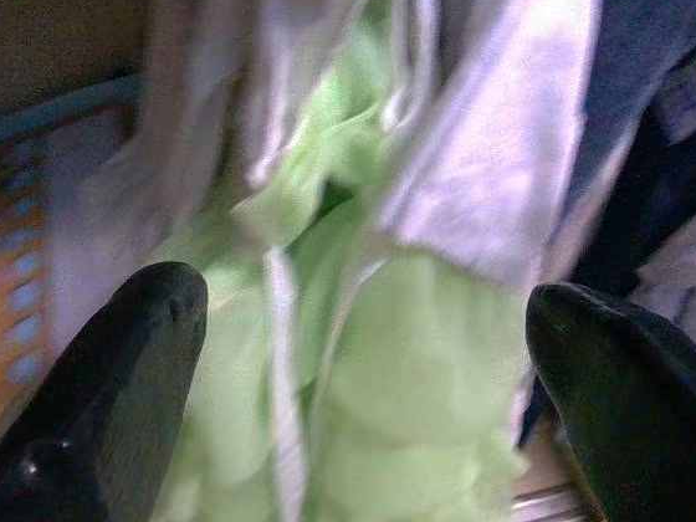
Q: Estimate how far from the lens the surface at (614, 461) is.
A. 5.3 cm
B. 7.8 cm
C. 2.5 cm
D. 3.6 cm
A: B
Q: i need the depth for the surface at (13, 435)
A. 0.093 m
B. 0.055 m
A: B
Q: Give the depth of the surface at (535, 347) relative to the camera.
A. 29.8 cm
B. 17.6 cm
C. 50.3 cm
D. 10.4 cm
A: D
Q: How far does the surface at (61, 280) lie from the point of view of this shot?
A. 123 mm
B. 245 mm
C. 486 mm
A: C
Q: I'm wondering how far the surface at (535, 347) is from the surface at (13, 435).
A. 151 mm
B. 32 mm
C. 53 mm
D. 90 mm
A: D
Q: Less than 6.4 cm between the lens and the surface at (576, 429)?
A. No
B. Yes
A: A
